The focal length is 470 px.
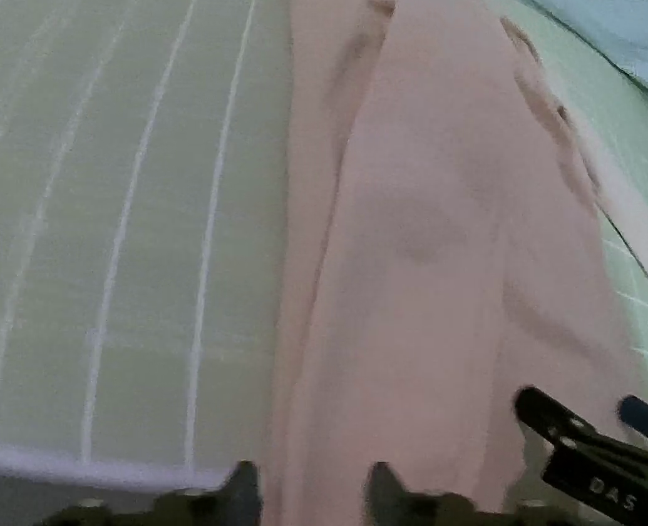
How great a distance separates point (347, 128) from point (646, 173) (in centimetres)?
40.5

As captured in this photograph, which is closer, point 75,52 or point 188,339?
point 188,339

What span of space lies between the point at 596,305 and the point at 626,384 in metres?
0.053

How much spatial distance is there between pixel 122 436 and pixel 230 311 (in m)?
0.057

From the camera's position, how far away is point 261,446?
143 mm

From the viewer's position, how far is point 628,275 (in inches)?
11.67

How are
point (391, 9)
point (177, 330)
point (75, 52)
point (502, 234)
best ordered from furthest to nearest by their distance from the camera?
point (391, 9) → point (502, 234) → point (75, 52) → point (177, 330)

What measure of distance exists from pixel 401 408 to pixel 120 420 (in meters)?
0.101

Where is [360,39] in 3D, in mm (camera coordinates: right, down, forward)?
(24, -146, 273)

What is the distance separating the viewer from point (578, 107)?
397 millimetres

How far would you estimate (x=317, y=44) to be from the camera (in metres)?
0.255

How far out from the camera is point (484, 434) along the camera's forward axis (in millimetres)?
177

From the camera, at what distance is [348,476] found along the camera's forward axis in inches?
5.70

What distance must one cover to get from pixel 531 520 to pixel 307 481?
0.083m

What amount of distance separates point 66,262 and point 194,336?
0.053 m

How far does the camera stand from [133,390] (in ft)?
0.440

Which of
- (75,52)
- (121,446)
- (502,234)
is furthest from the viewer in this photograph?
(502,234)

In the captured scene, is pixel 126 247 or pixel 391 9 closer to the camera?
pixel 126 247

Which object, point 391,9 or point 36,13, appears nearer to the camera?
point 36,13

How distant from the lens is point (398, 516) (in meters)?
0.083

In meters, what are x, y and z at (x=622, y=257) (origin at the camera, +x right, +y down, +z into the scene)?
(0.226, -0.015, 0.302)

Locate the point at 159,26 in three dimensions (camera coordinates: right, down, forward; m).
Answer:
(-0.084, -0.130, 0.213)

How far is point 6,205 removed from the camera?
143 millimetres
